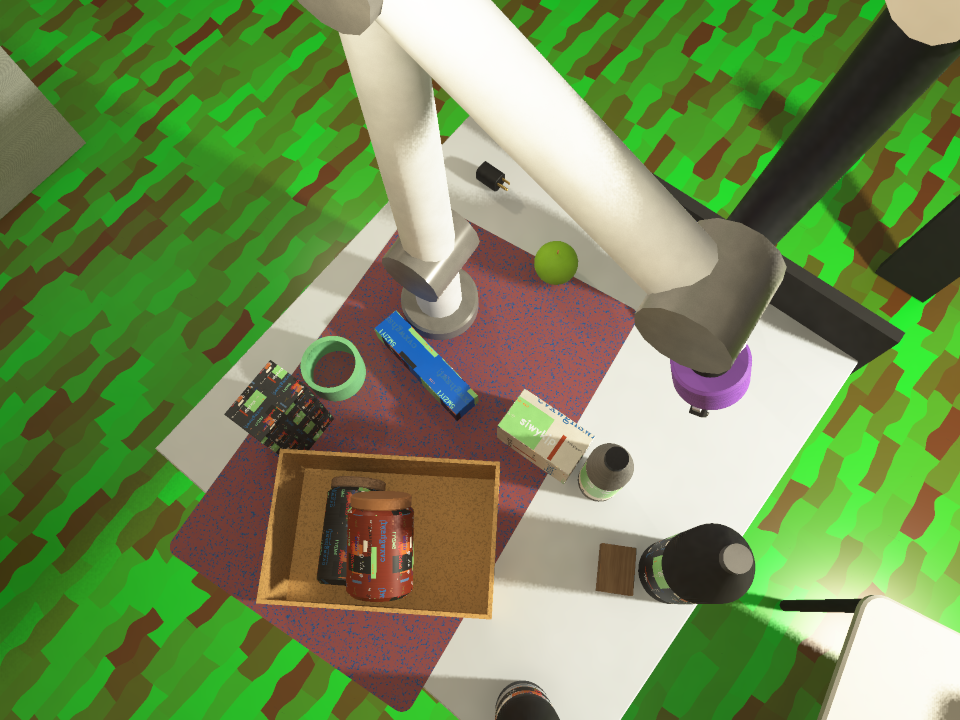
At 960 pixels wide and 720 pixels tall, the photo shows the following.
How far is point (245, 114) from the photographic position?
7.802ft

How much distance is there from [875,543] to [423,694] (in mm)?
1240

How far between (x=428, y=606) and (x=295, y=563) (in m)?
0.203

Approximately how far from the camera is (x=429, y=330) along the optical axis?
1.121 m

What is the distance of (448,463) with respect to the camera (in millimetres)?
973

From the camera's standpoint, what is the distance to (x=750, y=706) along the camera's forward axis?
1.776 metres

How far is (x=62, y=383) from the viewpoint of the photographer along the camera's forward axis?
2.087 m

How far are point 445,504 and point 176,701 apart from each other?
1215 millimetres

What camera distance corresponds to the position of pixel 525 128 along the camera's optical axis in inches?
21.77

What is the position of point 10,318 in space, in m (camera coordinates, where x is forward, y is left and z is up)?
(2.158, 1.411, 0.125)

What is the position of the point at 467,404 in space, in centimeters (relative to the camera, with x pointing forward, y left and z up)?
(107.5, 1.9, -6.7)

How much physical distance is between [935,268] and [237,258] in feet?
6.597

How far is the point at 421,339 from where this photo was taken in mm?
1109

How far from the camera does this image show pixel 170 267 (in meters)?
2.201

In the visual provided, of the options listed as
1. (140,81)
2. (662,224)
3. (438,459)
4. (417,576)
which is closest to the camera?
(662,224)

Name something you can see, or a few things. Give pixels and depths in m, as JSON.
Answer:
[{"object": "charger", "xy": [491, 177], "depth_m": 1.211}]

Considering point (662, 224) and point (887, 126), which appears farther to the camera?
point (887, 126)

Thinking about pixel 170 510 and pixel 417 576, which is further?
pixel 170 510
